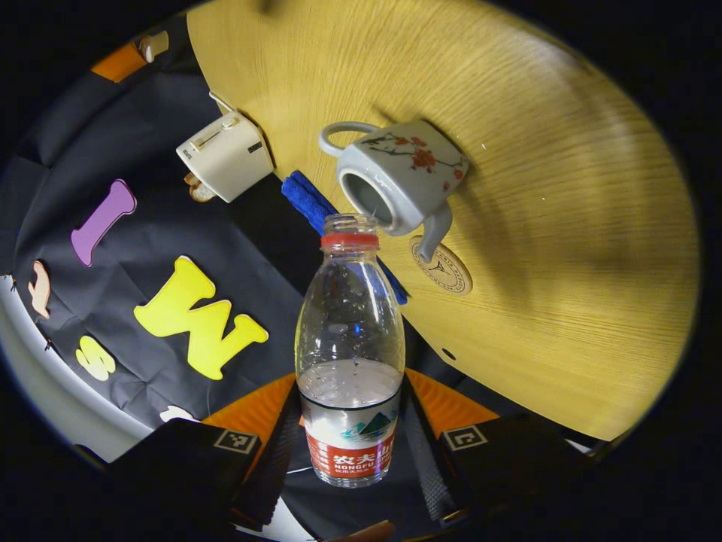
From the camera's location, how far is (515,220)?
0.127 m

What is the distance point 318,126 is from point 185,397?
0.919m

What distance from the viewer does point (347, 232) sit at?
0.106 metres

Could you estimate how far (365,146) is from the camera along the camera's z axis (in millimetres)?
94

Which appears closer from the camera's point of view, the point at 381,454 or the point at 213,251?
the point at 381,454

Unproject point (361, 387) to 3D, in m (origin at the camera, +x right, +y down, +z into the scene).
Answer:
(0.001, 0.058, 0.095)

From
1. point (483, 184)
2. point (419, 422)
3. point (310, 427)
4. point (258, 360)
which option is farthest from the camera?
point (258, 360)

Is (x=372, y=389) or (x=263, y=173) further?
(x=263, y=173)

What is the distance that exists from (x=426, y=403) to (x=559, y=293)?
0.130 m

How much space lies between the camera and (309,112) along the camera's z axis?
8.23 inches

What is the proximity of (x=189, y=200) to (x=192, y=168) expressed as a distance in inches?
9.19

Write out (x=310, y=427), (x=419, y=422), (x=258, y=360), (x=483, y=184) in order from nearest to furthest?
(x=419, y=422)
(x=310, y=427)
(x=483, y=184)
(x=258, y=360)

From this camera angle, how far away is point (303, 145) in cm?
29.6

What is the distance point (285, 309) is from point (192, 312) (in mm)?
269

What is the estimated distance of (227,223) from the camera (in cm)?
52.4

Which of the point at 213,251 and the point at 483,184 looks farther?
the point at 213,251

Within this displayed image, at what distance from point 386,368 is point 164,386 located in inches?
34.60

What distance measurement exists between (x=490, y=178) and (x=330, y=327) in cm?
12.9

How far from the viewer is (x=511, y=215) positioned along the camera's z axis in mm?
127

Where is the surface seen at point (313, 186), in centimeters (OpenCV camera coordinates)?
(-8.3, -17.2, 39.9)

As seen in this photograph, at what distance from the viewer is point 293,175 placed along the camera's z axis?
398mm

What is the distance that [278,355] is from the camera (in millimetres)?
604

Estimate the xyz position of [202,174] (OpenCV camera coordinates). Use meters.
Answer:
(-0.273, -0.194, 0.321)
